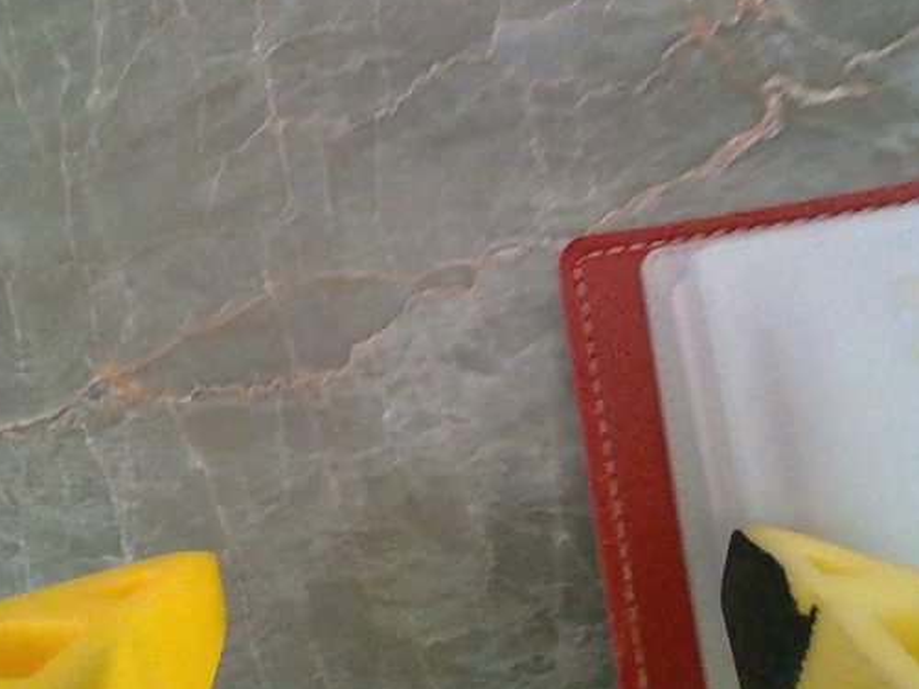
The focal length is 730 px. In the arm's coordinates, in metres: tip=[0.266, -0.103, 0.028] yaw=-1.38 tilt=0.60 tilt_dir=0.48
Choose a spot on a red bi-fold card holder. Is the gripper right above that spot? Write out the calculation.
Red bi-fold card holder: pixel (631, 484)
Where the gripper would land: (498, 536)
Gap right in the picture: about 0.021 m
Gap up in the picture: about 0.009 m
Picture right, in the arm's axes = (cos(yaw), sin(yaw)) = (cos(-1.38), sin(-1.38)) = (0.190, -0.982)
Picture up, in the arm's axes = (-sin(yaw), cos(yaw)) = (0.982, 0.190)
Move = gap right * picture right + gap up * picture up = 0.021 * (0.190, -0.982) + 0.009 * (0.982, 0.190) = (0.013, -0.019) m
New position = tip + move = (0.266, -0.103) + (0.013, -0.019) = (0.279, -0.122) m
Distance to move = sqrt(0.013^2 + (-0.019)^2) = 0.023 m
Lined up (within 0.02 m)? 0.023 >= 0.02, so no
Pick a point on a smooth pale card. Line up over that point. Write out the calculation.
Smooth pale card: pixel (857, 364)
Where the gripper would land: (498, 536)
Gap right in the picture: about 0.052 m
Gap up in the picture: about 0.026 m
Picture right, in the arm's axes = (cos(yaw), sin(yaw)) = (cos(-1.38), sin(-1.38)) = (0.190, -0.982)
Picture up, in the arm's axes = (-sin(yaw), cos(yaw)) = (0.982, 0.190)
Move = gap right * picture right + gap up * picture up = 0.052 * (0.190, -0.982) + 0.026 * (0.982, 0.190) = (0.035, -0.046) m
New position = tip + move = (0.266, -0.103) + (0.035, -0.046) = (0.301, -0.149) m
Distance to move = sqrt(0.035^2 + (-0.046)^2) = 0.058 m
Already lined up (within 0.02 m)? 0.058 >= 0.02, so no
